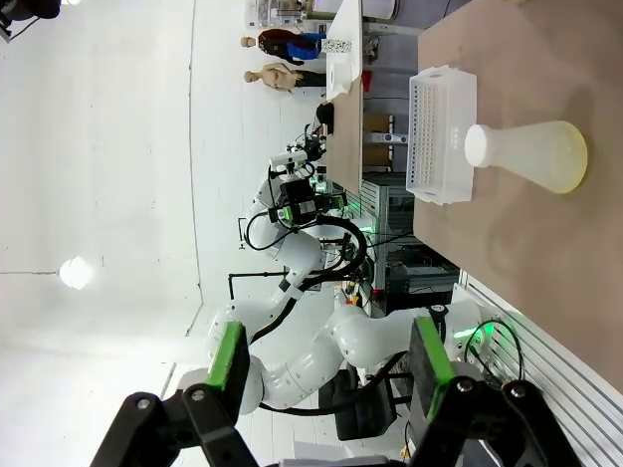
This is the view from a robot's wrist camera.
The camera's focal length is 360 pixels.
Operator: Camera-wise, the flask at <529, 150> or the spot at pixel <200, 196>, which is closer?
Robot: the flask at <529, 150>
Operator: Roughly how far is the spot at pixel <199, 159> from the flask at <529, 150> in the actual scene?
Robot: 14.1 feet
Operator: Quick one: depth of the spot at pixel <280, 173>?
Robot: 2.4 feet
